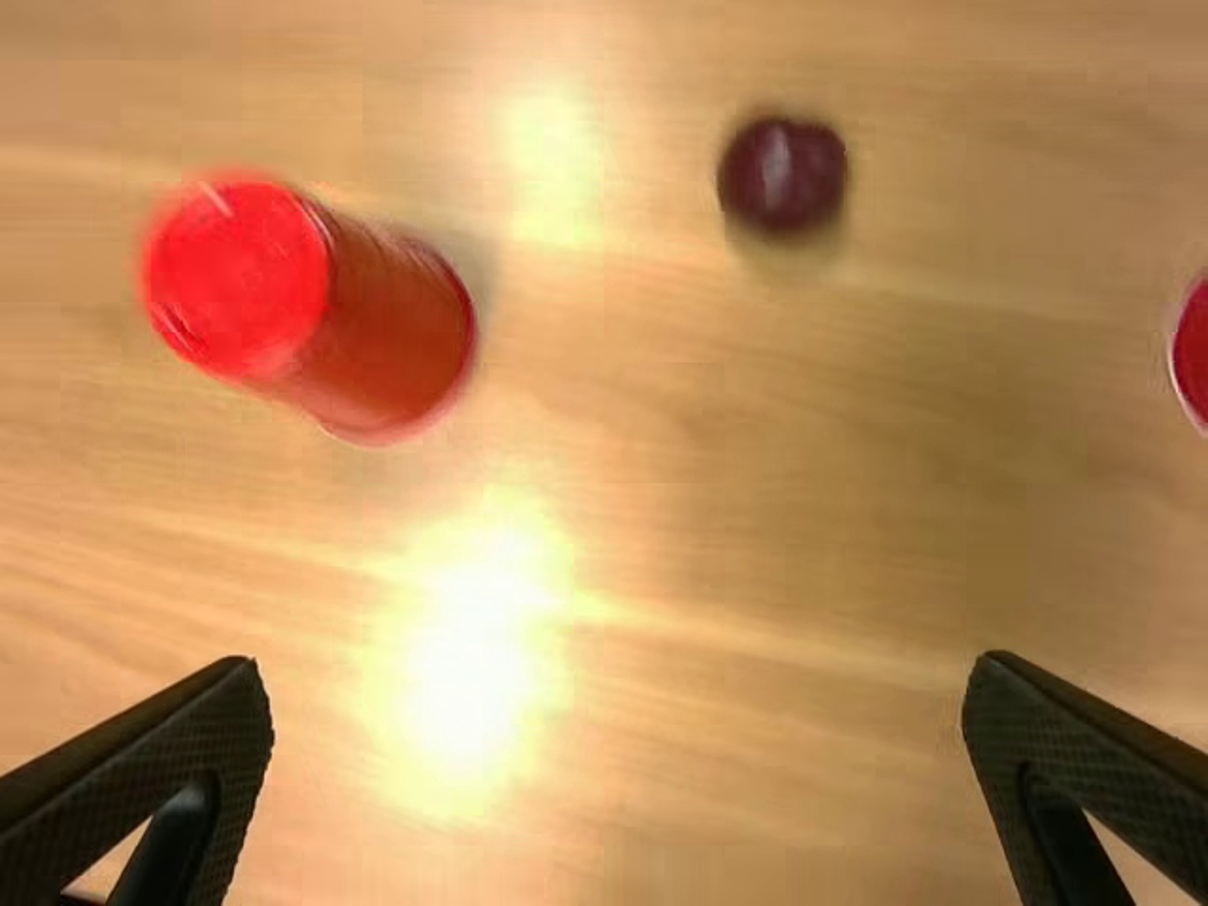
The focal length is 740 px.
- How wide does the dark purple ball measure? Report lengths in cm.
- 5.0 centimetres
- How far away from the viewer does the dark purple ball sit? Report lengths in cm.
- 28.0 centimetres
